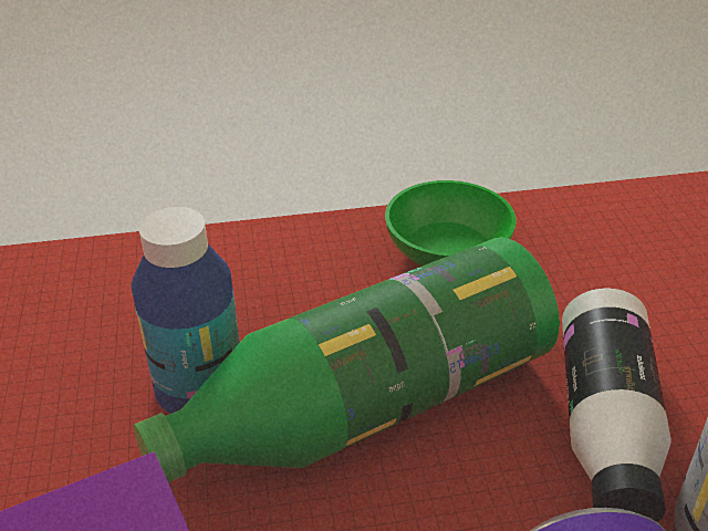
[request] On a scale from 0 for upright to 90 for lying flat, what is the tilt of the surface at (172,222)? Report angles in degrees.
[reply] 90
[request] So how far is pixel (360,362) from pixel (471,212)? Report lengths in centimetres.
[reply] 20.4
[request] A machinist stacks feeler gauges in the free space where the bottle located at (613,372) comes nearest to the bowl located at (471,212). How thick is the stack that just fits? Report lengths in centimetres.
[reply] 6.1
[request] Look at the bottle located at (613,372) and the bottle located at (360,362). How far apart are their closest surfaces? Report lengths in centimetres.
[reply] 0.6
